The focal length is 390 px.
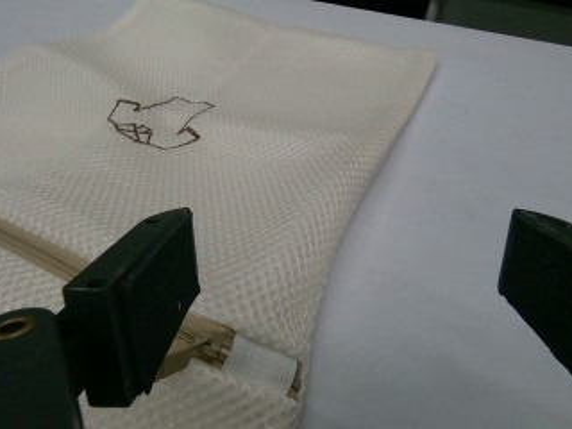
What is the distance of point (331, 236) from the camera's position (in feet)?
0.681

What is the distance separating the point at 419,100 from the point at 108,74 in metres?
0.253

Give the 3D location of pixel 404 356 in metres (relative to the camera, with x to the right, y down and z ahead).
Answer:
(0.054, 0.064, 0.171)

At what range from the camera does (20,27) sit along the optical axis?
407 mm

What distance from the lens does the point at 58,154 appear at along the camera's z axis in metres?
0.255

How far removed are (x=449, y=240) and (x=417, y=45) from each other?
0.252 m

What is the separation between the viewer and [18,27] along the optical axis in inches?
16.02

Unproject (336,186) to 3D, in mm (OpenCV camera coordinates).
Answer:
(31, -17, 230)

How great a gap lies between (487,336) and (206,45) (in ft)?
1.061

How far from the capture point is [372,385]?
16.3 cm

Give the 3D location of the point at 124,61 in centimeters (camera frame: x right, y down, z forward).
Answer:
(-13.8, -13.1, 34.3)

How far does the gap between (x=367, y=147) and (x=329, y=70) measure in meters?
0.107

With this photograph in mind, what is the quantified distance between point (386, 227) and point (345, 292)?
5.0cm

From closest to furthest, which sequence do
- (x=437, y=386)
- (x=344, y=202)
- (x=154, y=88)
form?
(x=437, y=386) → (x=344, y=202) → (x=154, y=88)

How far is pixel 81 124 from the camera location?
27.7cm

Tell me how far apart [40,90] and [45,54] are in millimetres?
49

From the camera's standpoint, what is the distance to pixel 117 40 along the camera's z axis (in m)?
0.367

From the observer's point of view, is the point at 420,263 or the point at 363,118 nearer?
the point at 420,263

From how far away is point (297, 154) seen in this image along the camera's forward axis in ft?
0.848

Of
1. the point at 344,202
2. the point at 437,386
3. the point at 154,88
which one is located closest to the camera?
the point at 437,386

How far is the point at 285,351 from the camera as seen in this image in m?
0.163

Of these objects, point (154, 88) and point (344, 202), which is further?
point (154, 88)

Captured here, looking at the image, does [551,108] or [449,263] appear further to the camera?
[551,108]
